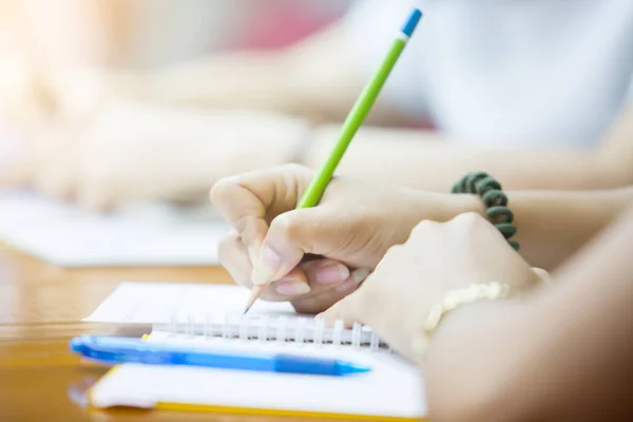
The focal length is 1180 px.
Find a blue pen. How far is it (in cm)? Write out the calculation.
Location: (205, 357)
Edge pixels: (70, 346), (369, 369)
Span in pixels = sqrt((369 - 70)^2 + (369 - 346)^2) = 300 px
Actual span: about 13.2 cm
Depth = focal length * actual span / span in pixels = 1180 * 13.2 / 300 = 51.9 cm
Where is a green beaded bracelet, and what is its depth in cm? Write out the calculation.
Location: (491, 202)
Edge pixels: (468, 173), (518, 249)
Span in pixels = sqrt((518 - 468)^2 + (249 - 173)^2) = 91 px
Actual span: about 5.1 cm
Depth = focal length * actual span / span in pixels = 1180 * 5.1 / 91 = 66.1 cm
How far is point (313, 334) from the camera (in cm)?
56.4
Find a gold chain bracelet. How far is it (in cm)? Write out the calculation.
Location: (454, 304)
Edge pixels: (411, 341), (495, 282)
Span in pixels = sqrt((495 - 411)^2 + (341 - 282)^2) = 103 px
Actual span: about 4.3 cm
Depth = focal length * actual span / span in pixels = 1180 * 4.3 / 103 = 49.3 cm
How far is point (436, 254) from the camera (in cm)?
53.3
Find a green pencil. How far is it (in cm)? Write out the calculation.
Location: (351, 125)
Edge pixels: (244, 312), (419, 11)
Span in pixels = sqrt((419 - 244)^2 + (312 - 11)^2) = 348 px
Actual span: about 18.8 cm
Depth = focal length * actual span / span in pixels = 1180 * 18.8 / 348 = 63.7 cm
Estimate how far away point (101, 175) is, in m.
0.952
